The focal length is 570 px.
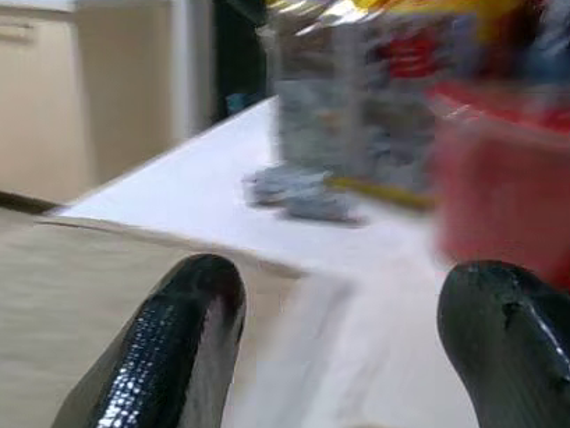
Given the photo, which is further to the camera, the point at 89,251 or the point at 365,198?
the point at 365,198

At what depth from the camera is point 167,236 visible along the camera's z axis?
31.8cm

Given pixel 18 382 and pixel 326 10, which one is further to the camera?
pixel 326 10

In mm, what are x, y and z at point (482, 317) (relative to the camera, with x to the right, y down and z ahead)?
(30, 16, 84)

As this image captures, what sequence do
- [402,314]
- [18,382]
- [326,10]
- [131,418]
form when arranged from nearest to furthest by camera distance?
[131,418] < [18,382] < [402,314] < [326,10]

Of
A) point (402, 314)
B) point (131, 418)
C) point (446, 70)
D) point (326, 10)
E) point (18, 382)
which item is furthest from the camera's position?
point (326, 10)

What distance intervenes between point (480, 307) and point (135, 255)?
238 millimetres

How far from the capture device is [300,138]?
407 millimetres

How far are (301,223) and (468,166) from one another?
0.12 metres

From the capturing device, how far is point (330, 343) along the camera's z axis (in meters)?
0.24

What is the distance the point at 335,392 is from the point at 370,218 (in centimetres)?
16.4

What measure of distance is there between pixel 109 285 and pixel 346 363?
121mm

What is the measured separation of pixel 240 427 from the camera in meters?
0.19

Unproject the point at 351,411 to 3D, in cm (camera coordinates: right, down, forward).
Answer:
(2.4, 7.2, 20.0)

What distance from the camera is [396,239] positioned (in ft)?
1.09

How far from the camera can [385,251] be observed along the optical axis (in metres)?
0.32

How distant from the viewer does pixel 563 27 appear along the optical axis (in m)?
0.34

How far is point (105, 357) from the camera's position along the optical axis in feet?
0.22

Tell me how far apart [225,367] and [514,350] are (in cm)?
4.3

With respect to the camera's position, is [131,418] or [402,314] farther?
[402,314]

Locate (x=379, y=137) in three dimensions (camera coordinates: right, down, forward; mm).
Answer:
(62, -50, 368)

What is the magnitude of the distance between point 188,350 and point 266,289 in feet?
0.68

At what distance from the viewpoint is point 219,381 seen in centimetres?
8.2
